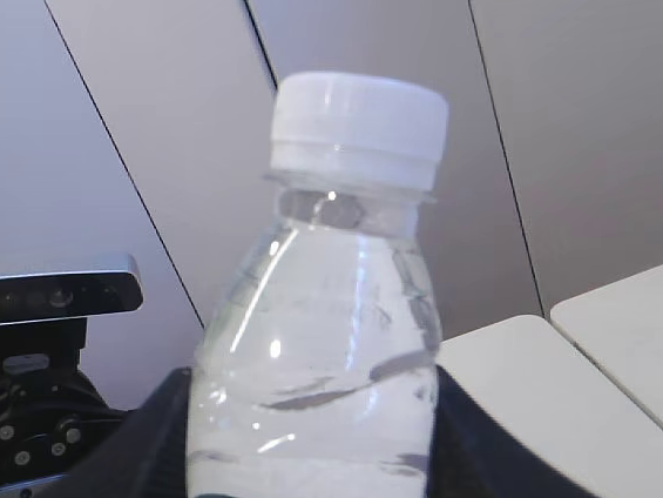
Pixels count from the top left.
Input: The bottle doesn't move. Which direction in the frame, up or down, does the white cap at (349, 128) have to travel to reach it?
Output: down
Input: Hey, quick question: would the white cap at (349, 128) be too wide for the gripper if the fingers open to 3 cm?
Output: No.
